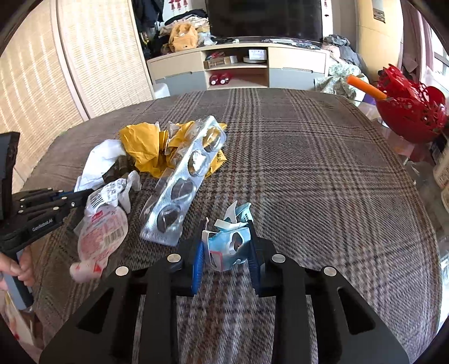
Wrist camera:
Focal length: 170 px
distance the silver blister pack seen at [164, 211] to the trash seen at [226, 247] (cm): 5
the silver blister pack seen at [164, 211] width across (cm): 3
distance camera to the trash seen at [226, 247] (cm): 10
depth to the silver blister pack seen at [164, 211] (cm): 12
